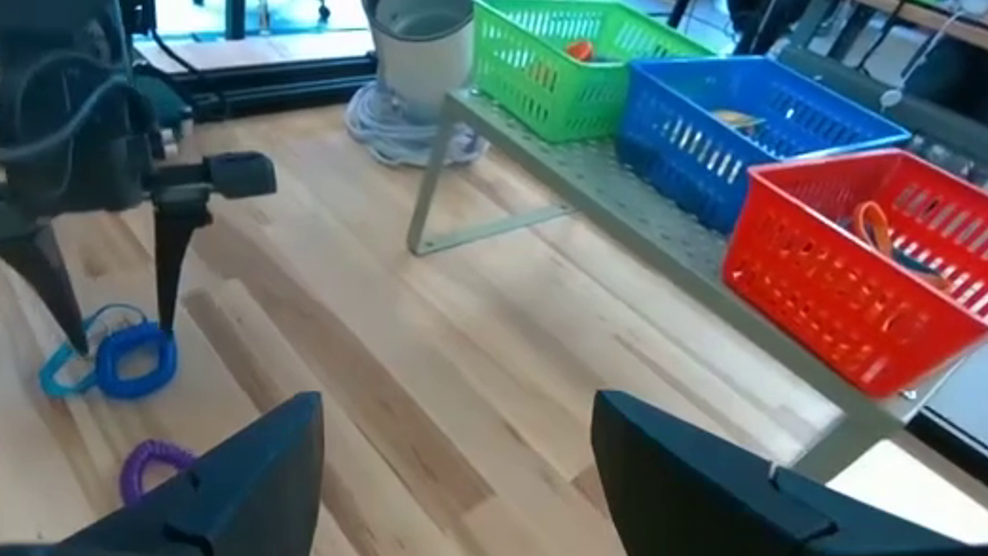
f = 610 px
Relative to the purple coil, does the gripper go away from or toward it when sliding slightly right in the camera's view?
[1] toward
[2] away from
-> 2
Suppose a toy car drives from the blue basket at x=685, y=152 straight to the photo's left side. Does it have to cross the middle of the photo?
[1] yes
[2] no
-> 1
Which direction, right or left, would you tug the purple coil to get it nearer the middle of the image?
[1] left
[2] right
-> 2
